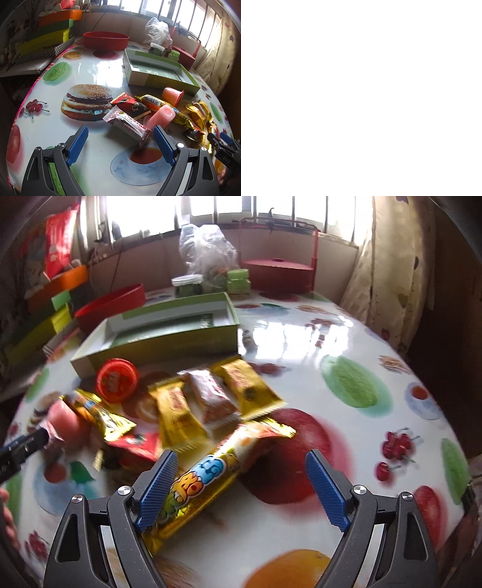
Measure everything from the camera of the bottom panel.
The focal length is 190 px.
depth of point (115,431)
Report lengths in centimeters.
Roughly 13.0 cm from the viewpoint.
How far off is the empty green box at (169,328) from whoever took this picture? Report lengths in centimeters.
Estimated at 27.7 cm.
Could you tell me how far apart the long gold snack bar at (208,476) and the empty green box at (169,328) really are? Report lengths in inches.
The distance is about 10.2 in.
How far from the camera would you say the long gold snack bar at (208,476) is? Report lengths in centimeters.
Estimated at 10.2 cm.
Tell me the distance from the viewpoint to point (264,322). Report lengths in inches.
Around 11.2 in.
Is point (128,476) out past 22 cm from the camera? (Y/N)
N
